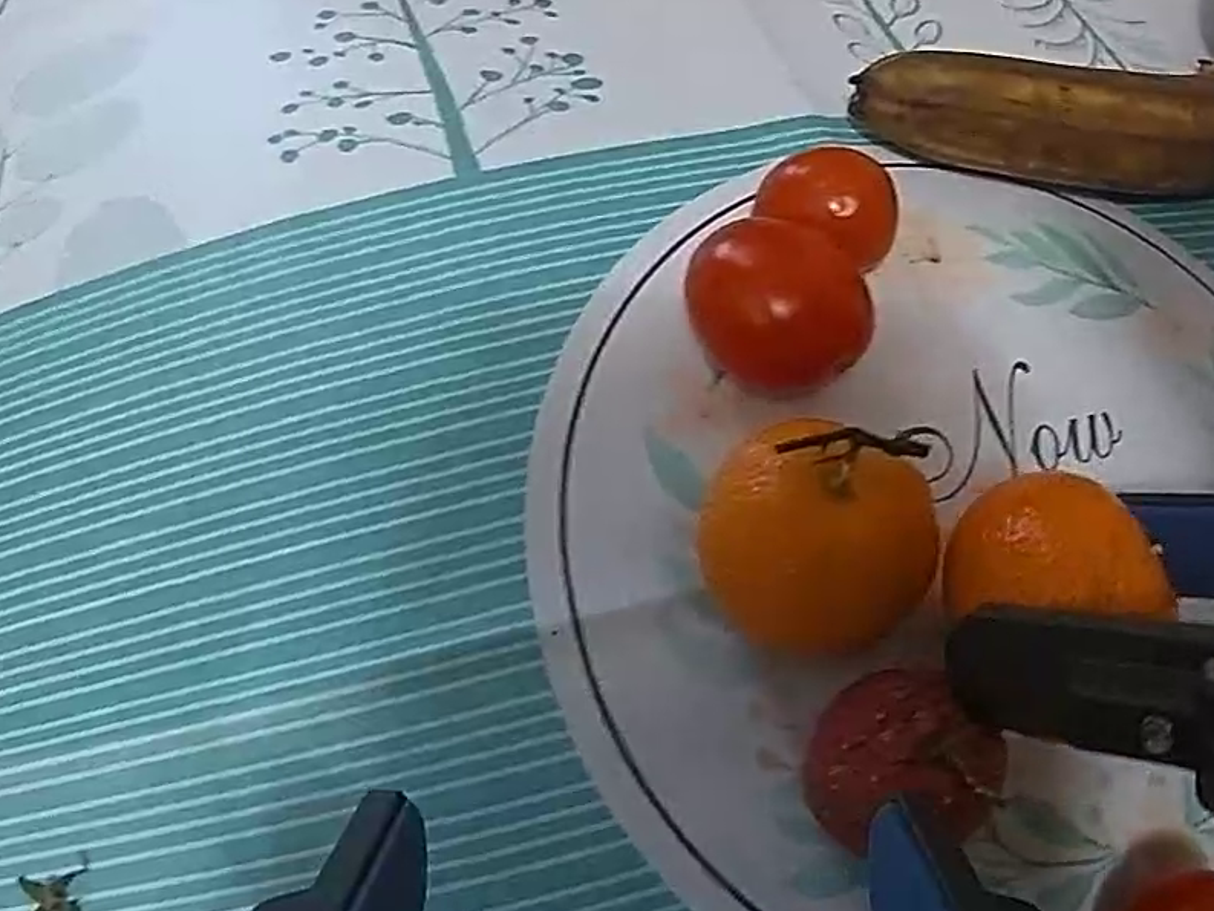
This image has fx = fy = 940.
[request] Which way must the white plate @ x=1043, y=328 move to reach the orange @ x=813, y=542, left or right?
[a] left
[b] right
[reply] [a] left
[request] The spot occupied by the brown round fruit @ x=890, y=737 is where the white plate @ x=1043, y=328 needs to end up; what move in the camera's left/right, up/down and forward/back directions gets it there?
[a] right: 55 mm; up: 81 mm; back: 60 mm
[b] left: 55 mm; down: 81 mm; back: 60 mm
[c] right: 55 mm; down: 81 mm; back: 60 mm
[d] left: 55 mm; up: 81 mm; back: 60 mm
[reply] [b] left: 55 mm; down: 81 mm; back: 60 mm
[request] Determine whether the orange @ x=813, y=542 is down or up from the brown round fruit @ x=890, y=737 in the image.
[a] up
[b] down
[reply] [a] up
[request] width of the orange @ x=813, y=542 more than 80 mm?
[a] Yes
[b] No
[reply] [b] No
